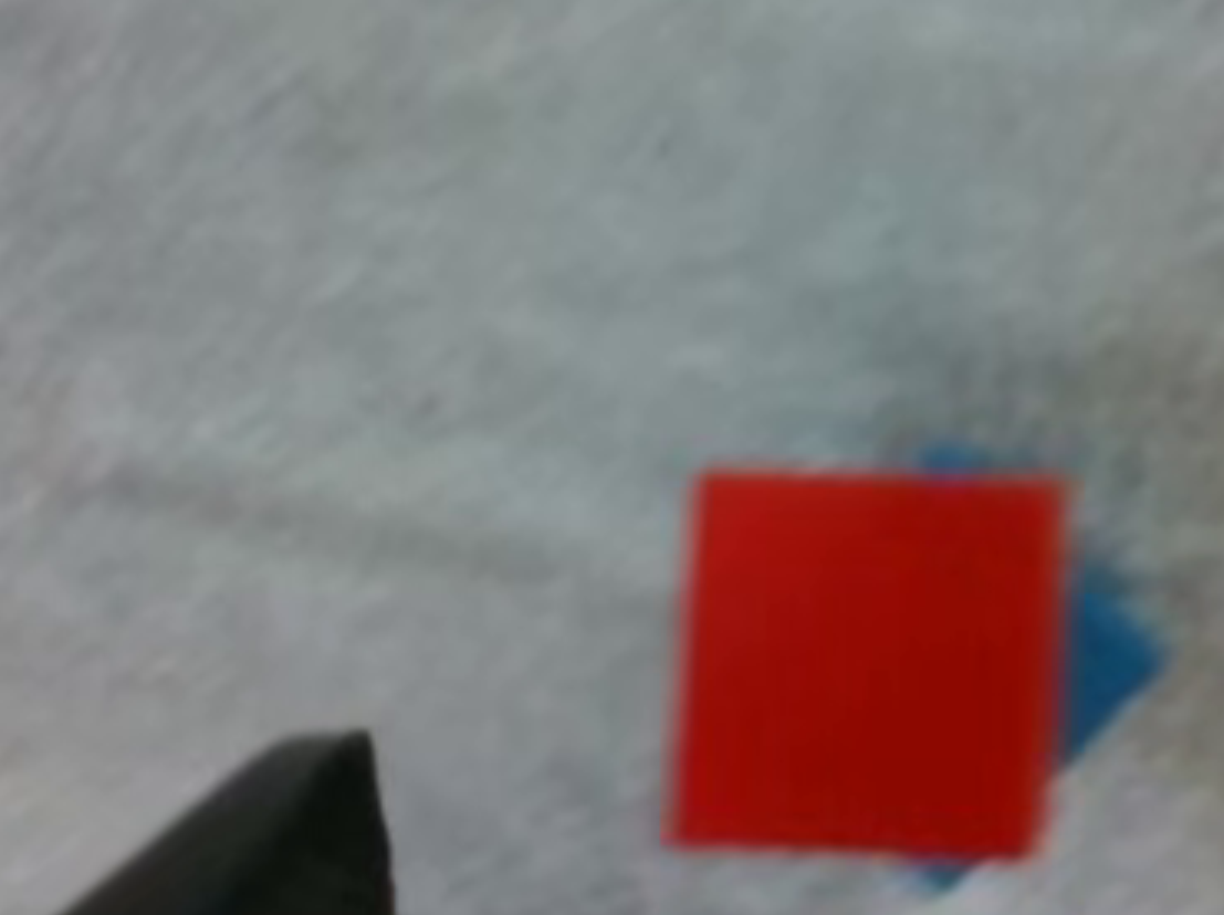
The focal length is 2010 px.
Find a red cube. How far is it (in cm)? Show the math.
Position in the image: (877, 618)
Edges: (683, 652), (1061, 671)
Size in pixels = sqrt((1061 - 683)^2 + (671 - 652)^2) = 378 px
True size: about 4.0 cm
Depth = focal length * true size / size in pixels = 2010 * 4.0 / 378 = 21.3 cm
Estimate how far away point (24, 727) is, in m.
0.293
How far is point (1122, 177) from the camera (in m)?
0.277
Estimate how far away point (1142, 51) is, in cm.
27.7
